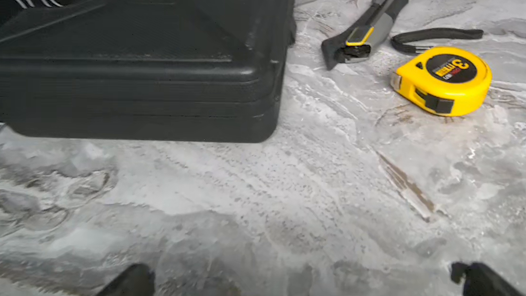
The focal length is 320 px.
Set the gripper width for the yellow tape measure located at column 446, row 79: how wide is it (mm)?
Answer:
Something like 57mm.
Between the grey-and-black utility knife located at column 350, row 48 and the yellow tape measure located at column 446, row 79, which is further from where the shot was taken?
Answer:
The grey-and-black utility knife.
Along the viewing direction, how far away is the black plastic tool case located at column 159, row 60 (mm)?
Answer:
It's 196mm away.
